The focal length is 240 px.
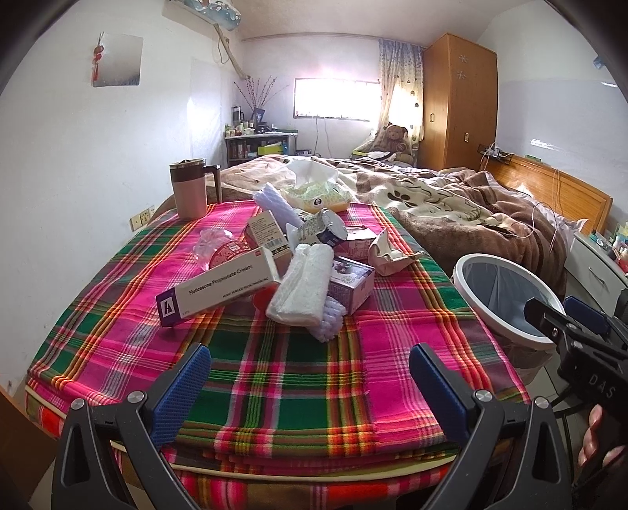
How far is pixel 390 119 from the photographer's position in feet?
7.235

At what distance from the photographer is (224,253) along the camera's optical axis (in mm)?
255

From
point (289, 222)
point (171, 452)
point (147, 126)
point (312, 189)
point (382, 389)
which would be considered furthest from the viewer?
point (147, 126)

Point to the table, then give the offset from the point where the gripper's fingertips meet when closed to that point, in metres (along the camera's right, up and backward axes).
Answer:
[275,377], offset (-0.030, -0.050, -0.057)

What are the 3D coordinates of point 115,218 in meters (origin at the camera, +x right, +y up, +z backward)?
(-1.134, 0.330, -1.027)

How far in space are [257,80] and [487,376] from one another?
3204 millimetres

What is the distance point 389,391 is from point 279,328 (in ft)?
0.402

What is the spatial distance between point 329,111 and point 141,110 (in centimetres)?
206.0

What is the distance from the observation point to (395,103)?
82.23 inches

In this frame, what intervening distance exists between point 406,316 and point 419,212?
2.240 feet

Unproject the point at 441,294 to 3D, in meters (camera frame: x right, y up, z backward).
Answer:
(0.174, -0.026, -0.290)

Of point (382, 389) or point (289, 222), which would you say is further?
point (289, 222)

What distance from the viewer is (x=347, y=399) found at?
0.171 metres

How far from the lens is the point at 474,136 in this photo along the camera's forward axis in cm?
156.5

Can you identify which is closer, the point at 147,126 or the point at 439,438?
the point at 439,438

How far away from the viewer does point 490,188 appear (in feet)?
3.593

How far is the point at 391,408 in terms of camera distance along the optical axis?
0.525ft

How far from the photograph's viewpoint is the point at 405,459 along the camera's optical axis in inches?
4.89
